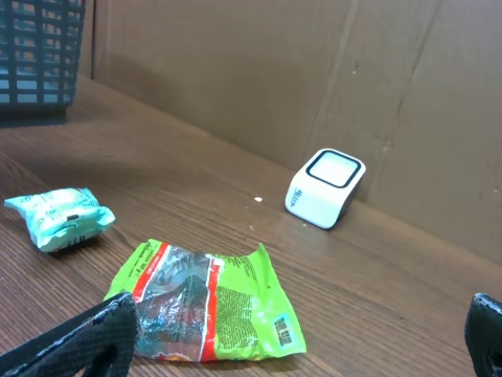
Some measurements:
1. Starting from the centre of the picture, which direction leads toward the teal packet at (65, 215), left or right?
Left
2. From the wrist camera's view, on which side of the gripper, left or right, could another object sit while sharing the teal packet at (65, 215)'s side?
Left
